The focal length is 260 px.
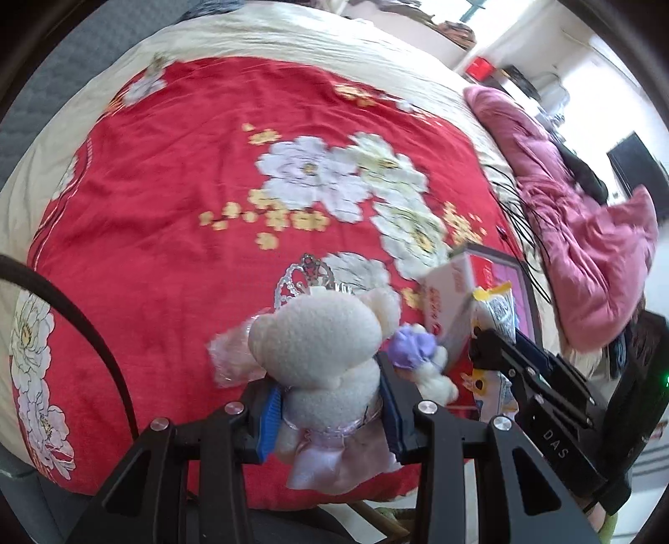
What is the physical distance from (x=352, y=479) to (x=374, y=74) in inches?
34.26

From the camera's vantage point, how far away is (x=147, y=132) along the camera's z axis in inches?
9.86

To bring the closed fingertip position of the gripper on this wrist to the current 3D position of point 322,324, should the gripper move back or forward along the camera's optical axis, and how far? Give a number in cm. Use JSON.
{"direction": "back", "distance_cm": 3.9}

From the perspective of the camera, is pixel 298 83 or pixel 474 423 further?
pixel 298 83

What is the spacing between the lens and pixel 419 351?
0.267 m

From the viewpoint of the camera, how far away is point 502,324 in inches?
5.87

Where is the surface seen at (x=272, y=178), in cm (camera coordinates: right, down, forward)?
(-7.8, -15.0, 30.8)

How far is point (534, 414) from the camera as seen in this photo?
9.2 cm

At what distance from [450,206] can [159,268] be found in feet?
1.553

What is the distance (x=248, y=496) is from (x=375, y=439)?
0.653ft

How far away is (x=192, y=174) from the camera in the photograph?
0.262 m

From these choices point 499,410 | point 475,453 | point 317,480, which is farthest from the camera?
point 499,410

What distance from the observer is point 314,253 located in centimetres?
29.1

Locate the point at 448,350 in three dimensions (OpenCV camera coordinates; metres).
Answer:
(0.136, 0.067, 0.274)

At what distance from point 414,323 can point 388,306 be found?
0.224 m

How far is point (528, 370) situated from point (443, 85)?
1.224 m

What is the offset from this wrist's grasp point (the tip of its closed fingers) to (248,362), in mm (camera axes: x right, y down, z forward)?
(-69, 23, 71)

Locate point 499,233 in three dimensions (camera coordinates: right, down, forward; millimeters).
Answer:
(374, -133, 477)

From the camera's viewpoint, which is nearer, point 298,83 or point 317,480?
point 317,480

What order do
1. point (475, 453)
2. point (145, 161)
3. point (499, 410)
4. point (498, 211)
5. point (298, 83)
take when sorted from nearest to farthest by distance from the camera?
point (475, 453) → point (499, 410) → point (145, 161) → point (298, 83) → point (498, 211)

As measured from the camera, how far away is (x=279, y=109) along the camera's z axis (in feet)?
1.155

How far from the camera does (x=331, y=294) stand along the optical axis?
0.101 metres

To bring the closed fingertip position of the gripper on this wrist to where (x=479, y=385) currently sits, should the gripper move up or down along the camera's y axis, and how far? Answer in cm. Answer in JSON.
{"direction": "down", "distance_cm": 3.5}

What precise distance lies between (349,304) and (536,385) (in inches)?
4.86

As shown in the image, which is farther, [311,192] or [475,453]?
[311,192]

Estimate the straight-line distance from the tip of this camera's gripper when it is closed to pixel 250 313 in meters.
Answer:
0.139

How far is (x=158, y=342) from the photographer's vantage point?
200 mm
